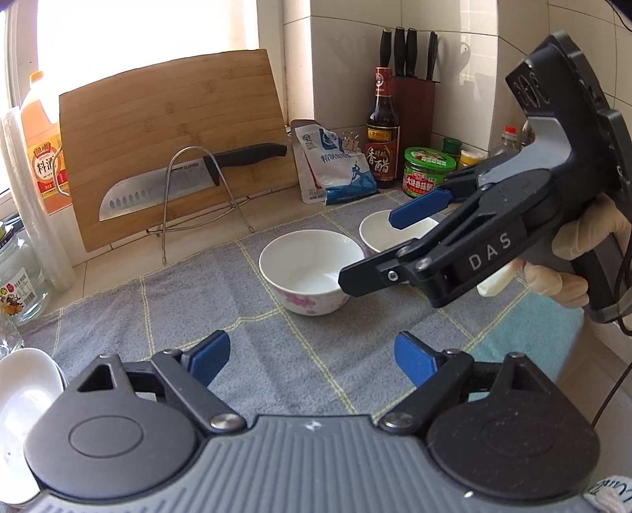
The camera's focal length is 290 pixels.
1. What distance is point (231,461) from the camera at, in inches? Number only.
1.8
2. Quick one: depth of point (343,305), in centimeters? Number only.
32.3
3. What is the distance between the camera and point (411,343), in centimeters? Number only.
11.6
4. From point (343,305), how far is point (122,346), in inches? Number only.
10.1
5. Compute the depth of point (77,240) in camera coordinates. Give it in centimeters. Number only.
38.5
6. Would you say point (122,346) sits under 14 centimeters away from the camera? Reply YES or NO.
NO
